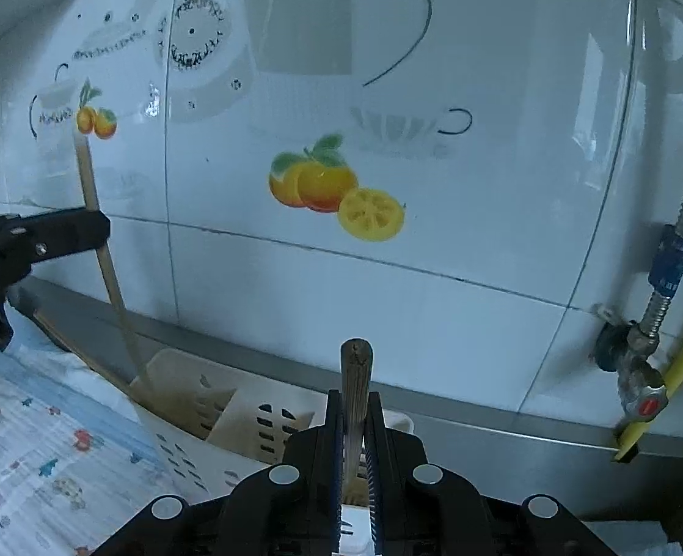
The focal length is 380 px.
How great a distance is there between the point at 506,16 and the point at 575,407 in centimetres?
30.8

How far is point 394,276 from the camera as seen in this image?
10.56 inches

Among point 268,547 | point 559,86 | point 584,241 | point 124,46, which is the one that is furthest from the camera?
point 124,46

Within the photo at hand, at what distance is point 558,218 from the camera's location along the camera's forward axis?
218 mm

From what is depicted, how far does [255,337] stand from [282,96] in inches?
8.03

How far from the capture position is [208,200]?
283 millimetres

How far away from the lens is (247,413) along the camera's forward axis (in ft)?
0.880

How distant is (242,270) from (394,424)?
0.556 ft

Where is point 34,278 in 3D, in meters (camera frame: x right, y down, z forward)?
(-0.434, -0.010, 0.402)

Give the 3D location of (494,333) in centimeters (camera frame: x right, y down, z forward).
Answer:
(11.5, 4.0, 26.4)

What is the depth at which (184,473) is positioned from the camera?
0.833ft

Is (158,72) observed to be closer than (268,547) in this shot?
No

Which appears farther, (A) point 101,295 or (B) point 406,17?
(A) point 101,295

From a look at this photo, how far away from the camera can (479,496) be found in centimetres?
6.7

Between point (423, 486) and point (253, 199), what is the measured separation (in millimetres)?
241

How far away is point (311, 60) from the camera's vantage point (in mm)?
219

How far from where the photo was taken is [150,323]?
13.81 inches
